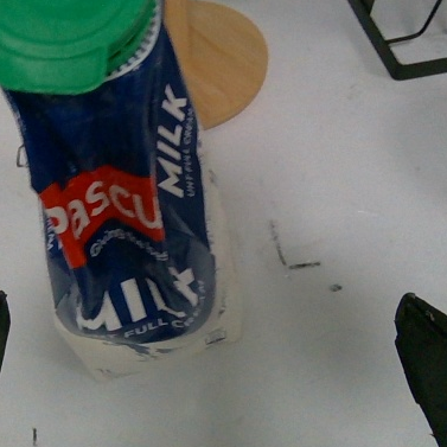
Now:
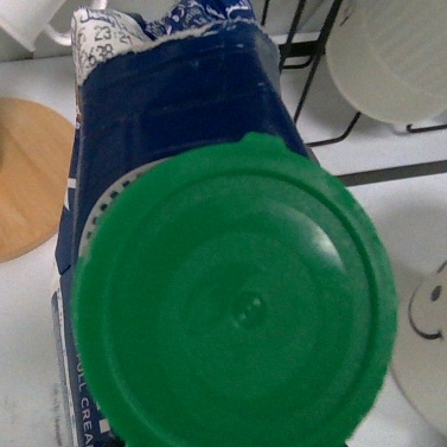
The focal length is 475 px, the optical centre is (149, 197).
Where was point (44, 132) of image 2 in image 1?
[224, 23]
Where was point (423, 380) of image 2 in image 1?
out of view
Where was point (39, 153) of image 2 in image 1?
[224, 40]
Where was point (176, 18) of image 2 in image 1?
moved
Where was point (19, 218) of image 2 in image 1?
[217, 92]
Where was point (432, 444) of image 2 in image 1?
out of view
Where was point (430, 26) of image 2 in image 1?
out of view
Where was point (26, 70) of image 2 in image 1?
out of view
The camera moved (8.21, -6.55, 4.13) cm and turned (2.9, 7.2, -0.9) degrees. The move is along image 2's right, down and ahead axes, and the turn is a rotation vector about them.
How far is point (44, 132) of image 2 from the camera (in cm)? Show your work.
Match in image 1: (224, 23)
Lens distortion: small
With the camera's turn undone = (224, 23) rotated by (-2.9, -7.2, 0.9) degrees = (165, 52)
Disparity in x = 165 - 44 = 121 px
Pixels from centre = 165 - 149 = 16 px
Depth = (focal length * move right - pixels from centre * move ahead) / disparity = (475 * 8.21 - 16 * 4.13) / 121 = (3899.75 - 66.08) / 121 = 3833.67 / 121 = 31.7 cm
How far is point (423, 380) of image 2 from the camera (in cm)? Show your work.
Match in image 1: out of view, so can't triangulate
Depth: about 21.0 cm
